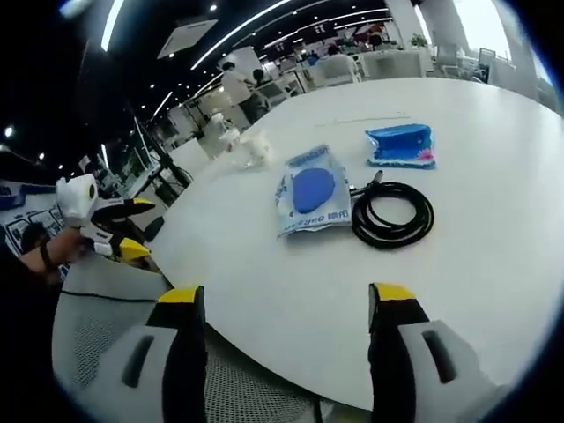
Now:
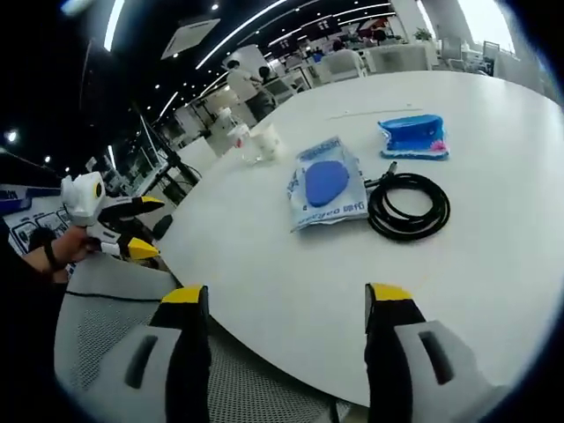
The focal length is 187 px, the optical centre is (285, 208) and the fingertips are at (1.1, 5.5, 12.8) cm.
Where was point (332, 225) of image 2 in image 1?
[317, 231]
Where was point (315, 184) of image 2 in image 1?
[302, 191]
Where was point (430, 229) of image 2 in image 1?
[414, 237]
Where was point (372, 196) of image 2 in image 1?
[356, 204]
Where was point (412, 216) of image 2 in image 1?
[395, 224]
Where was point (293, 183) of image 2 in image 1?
[281, 190]
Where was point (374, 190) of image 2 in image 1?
[359, 199]
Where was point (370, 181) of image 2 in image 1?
[355, 189]
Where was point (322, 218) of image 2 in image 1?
[308, 224]
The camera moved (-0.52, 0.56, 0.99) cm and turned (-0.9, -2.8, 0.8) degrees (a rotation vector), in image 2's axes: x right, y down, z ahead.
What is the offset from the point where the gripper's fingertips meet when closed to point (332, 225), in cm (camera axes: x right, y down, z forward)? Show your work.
Match in image 1: (317, 231)
Lens distortion: small
Without the rotation = (317, 231) rotated by (0.9, 2.8, -0.8) degrees = (327, 228)
Shift in x = 327 - 332 = -5 px, too small to triangulate
Depth ≈ 24.5 cm
Right of the camera ≈ 6.3 cm
Down from the camera ≈ 2.3 cm
From the fingertips = (right, down, depth) - fingertips = (6.3, 2.3, 24.5) - (1.1, 5.5, 12.8) = (5.2, -3.2, 11.7) cm
Is that point where the fingertips would close? no
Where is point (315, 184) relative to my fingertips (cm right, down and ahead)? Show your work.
Match in image 1: (302, 191)
Lens distortion: small
Without the rotation = (302, 191) rotated by (0.9, 2.8, -0.8) degrees = (311, 188)
Shift in x = 311 - 315 = -4 px, too small to triangulate
Depth ≈ 30.0 cm
Right of the camera = (x - centre x) × depth / focal length = (315 - 285) × 30.0 / 187 = 4.8 cm
Down from the camera = (y - centre y) × depth / focal length = (184 - 208) × 30.0 / 187 = -3.9 cm
From the fingertips = (right, down, depth) - fingertips = (4.8, -3.9, 30.0) - (1.1, 5.5, 12.8) = (3.7, -9.4, 17.2) cm
Is that point where the fingertips would close? no
